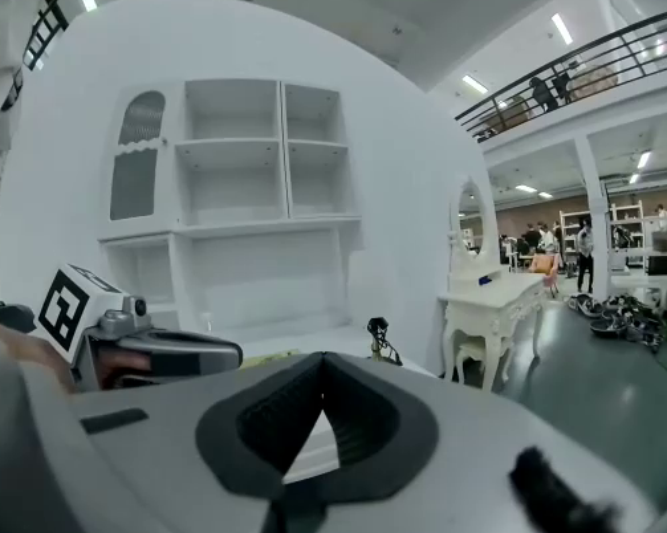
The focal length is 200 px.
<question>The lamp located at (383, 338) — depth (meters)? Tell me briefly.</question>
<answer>The lamp located at (383, 338) lies at roughly 0.59m from the camera.</answer>
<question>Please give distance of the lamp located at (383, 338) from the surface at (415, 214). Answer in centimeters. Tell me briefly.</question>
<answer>The Euclidean distance from the lamp located at (383, 338) to the surface at (415, 214) measures 94cm.</answer>
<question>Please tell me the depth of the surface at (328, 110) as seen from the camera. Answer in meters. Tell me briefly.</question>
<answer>The estimated depth of the surface at (328, 110) from the camera is 0.89m.</answer>
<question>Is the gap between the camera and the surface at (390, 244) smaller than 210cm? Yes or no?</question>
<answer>Yes</answer>
